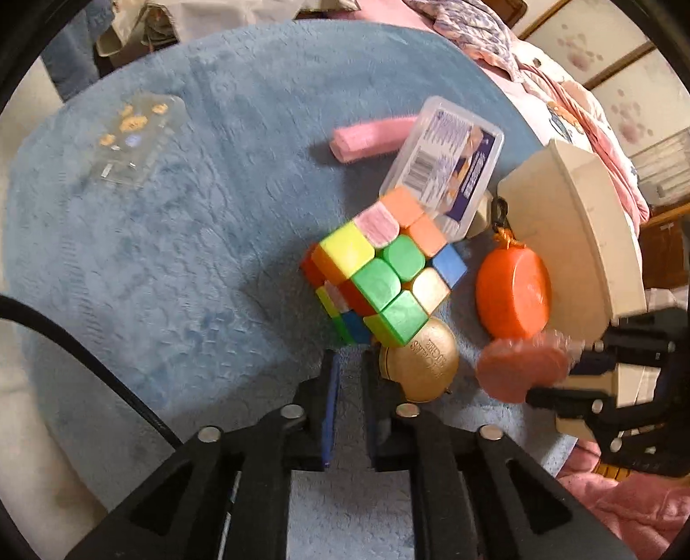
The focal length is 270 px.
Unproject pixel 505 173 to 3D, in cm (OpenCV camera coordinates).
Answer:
(19.7, -13.4, 27.2)

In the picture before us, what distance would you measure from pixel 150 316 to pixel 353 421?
0.149 metres

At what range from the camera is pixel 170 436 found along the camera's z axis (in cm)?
11.9

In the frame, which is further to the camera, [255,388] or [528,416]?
[528,416]

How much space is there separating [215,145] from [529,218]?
30.2 cm

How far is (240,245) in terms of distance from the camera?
0.535 ft

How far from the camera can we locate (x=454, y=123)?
17.7cm

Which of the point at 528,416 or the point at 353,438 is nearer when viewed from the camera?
the point at 353,438

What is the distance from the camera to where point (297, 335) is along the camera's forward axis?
16.4cm

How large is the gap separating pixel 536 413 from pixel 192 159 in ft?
1.350

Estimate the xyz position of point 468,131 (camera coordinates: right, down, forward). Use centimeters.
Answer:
(9.8, -12.0, 17.6)

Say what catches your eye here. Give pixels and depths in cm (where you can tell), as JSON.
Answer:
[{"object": "orange round case", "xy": [514, 295], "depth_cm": 18.5}, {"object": "blue plush mat", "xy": [194, 260], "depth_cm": 15.1}, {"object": "gold round tin", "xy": [420, 365], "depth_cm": 15.4}, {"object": "clear pink tape dispenser", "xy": [519, 370]}, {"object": "scrambled puzzle cube", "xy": [383, 277], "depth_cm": 13.5}, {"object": "cream bin", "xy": [576, 225]}]

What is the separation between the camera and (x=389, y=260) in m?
0.138

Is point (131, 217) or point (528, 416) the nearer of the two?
point (131, 217)

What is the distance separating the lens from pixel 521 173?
8.73 inches

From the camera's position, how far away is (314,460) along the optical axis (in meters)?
0.063

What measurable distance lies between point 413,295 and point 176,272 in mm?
143

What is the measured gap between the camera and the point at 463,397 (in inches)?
7.61
